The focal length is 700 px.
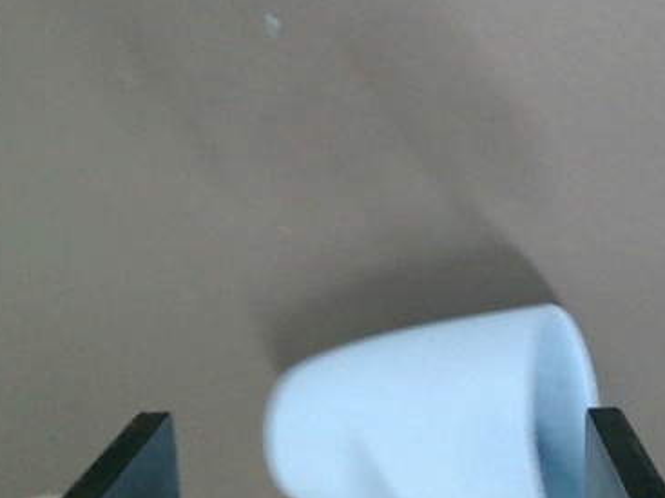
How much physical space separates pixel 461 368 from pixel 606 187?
0.084 meters

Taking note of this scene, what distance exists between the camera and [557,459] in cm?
24.9

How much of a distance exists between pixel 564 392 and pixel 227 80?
18.3 cm

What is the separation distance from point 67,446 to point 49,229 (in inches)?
4.52

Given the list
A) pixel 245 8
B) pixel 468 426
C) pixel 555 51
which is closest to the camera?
pixel 468 426

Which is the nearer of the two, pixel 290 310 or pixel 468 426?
pixel 468 426

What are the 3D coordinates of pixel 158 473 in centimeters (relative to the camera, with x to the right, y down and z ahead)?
(-3.5, 4.5, 15.3)

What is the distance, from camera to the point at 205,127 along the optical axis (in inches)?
12.16

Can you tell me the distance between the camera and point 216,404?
0.341 m

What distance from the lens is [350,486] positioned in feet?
0.805

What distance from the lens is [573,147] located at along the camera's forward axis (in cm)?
24.2

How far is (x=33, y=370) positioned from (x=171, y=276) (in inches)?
4.21

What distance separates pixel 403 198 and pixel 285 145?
0.055 meters

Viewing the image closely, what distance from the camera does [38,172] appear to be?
1.168 feet

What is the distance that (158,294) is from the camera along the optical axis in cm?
34.1

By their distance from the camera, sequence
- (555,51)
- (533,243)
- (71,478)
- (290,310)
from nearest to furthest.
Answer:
(555,51), (533,243), (290,310), (71,478)

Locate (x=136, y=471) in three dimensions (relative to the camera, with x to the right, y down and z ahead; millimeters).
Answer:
(-36, 41, 142)

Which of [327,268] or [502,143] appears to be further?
[327,268]

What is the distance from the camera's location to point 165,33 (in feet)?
1.007

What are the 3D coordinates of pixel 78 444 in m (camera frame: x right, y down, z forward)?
(-0.127, 0.099, 0.387)

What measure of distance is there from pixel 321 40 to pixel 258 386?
15.6 centimetres

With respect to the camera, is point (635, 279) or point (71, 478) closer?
point (635, 279)

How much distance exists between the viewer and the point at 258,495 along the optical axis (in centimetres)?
34.3
